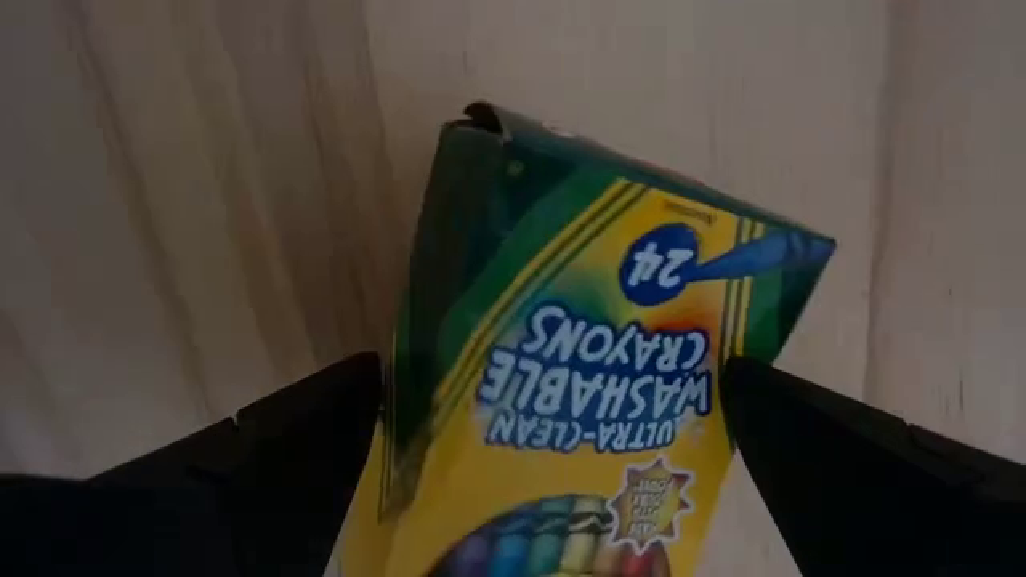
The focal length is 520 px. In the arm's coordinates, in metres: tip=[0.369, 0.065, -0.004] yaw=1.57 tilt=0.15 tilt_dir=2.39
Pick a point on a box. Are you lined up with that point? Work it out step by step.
Box: pixel (593, 399)
Going straight down, the gripper lands at: (564, 384)
Error right in the picture ≈ 0.001 m
Error up in the picture ≈ 0.006 m, ignoring height (the point only appears below the landing spot because of the viewpoint)
Picture right, in the arm's axes = (cos(yaw), sin(yaw)) = (cos(1.57), sin(1.57)) = (0.001, 1.000)
Picture up, in the arm's axes = (-sin(yaw), cos(yaw)) = (-1.000, 0.001)
Move = error right · picture right + error up · picture up = 0.001 · (0.001, 1.000) + 0.006 · (-1.000, 0.001) = (-0.006, 0.001) m
Target = tip + move = (0.369, 0.065) + (-0.006, 0.001) = (0.363, 0.066) m
Distance to move = √((-0.006)² + 0.001²) = 0.006 m
Lined up (within 0.02 m)? 0.006 < 0.02, so yes
